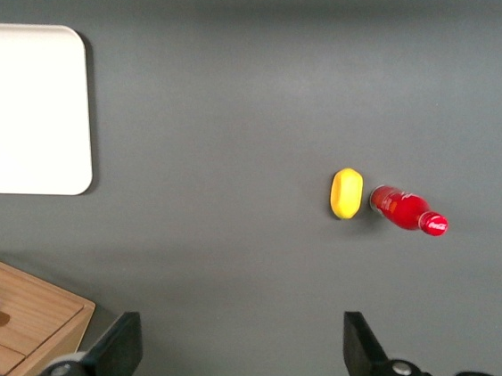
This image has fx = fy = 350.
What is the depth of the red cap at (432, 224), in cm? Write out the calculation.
Physical size ≈ 2.7 cm
Opposite edges: (428, 233), (438, 213)
Apparent size = sqrt((438 - 428)^2 + (233 - 213)^2) = 22 px
Depth = focal length * physical size / apparent size = 350 * 2.7 / 22 = 43.0 cm
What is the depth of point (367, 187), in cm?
58.7
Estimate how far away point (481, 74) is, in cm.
55.9
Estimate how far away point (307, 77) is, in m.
0.56
